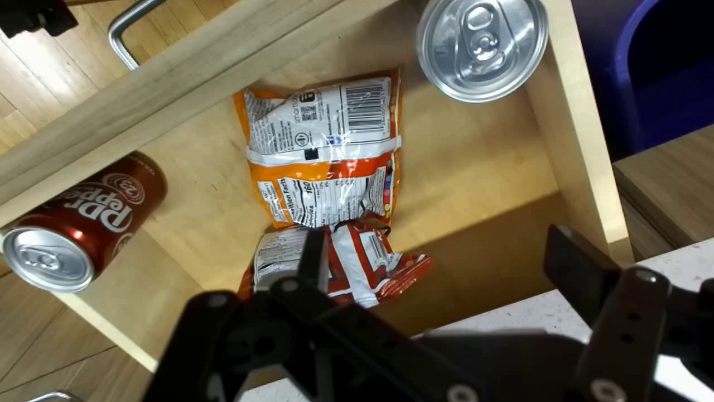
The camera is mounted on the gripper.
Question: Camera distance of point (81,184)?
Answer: 0.278 m

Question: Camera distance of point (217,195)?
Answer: 0.350 m

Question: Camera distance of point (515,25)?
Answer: 0.175 m

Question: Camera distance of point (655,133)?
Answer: 0.641 m

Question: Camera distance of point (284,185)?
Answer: 0.300 m

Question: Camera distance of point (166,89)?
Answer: 0.191 m

